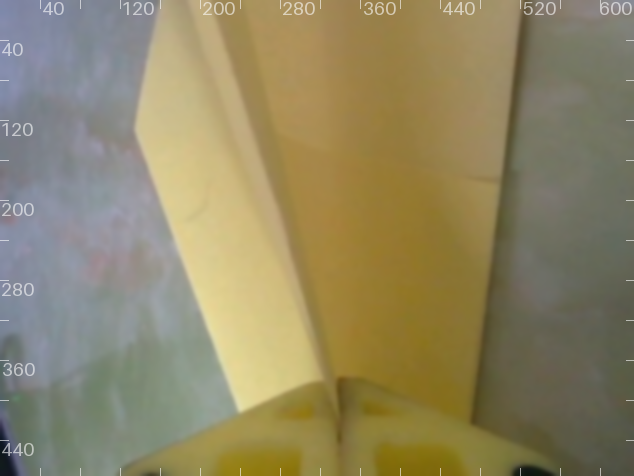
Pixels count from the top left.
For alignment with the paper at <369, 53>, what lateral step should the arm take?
Right: 0.5 cm

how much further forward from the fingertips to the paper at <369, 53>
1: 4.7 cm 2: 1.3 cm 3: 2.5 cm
3

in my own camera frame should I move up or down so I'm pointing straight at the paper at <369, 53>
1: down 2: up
2

